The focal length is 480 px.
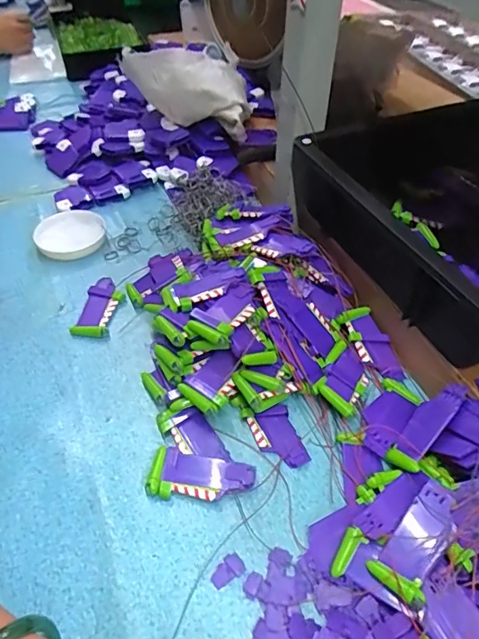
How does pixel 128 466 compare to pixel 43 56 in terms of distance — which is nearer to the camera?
pixel 128 466

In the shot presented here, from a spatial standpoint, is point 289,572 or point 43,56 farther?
point 43,56

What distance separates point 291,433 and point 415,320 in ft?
0.514

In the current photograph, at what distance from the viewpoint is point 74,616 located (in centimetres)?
34.8

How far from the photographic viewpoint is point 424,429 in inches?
16.42

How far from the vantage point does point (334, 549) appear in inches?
14.56

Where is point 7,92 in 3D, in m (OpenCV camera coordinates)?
(-0.532, -0.520, 1.091)

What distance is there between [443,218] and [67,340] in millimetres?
461

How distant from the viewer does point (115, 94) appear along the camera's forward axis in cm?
83.8

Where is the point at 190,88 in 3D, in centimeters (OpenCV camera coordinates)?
(-7.4, -35.4, 73.1)

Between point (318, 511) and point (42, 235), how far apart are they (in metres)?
0.497

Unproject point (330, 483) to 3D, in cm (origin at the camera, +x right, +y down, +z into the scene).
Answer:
(7.9, 14.3, 41.4)

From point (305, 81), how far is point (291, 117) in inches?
1.62

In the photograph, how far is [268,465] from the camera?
0.424m

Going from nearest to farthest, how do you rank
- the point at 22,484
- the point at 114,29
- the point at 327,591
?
the point at 327,591
the point at 22,484
the point at 114,29

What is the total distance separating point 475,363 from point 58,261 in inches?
19.79

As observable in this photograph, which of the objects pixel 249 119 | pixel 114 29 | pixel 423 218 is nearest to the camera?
pixel 423 218

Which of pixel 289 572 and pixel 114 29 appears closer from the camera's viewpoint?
pixel 289 572

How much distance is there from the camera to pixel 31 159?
81.9 cm

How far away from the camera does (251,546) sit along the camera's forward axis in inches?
14.98

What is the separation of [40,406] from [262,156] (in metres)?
0.437

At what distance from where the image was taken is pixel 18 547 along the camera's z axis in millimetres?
383

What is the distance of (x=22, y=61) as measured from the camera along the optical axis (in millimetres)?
1141
